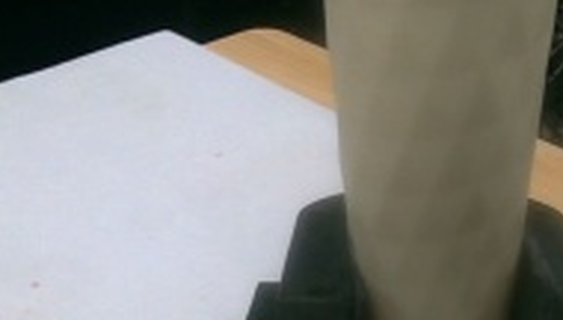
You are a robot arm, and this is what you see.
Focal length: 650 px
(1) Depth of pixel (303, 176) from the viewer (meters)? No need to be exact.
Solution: 0.35 m.
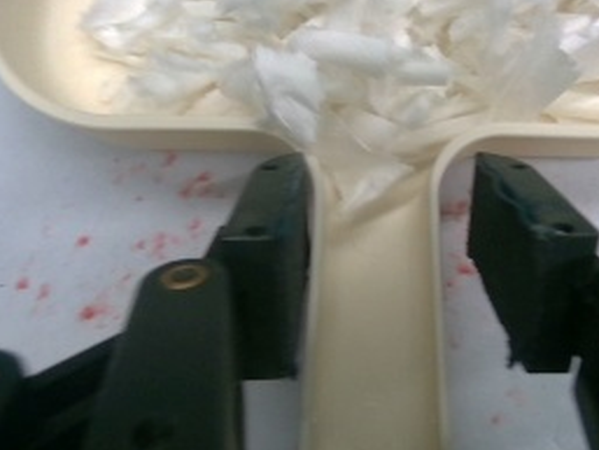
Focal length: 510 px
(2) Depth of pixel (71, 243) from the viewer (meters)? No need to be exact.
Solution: 0.13 m.
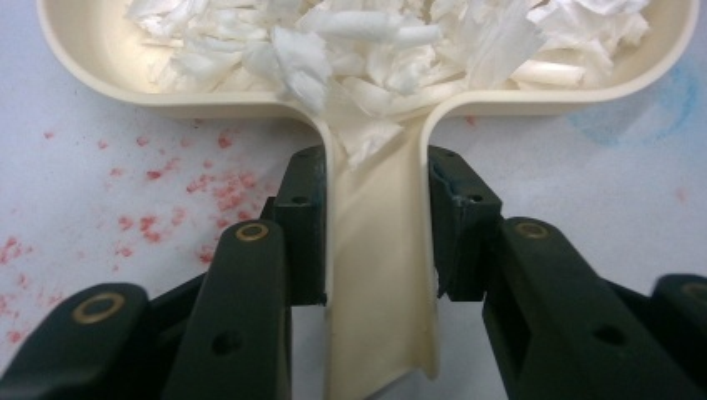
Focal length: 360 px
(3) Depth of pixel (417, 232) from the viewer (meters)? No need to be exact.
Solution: 0.10 m.
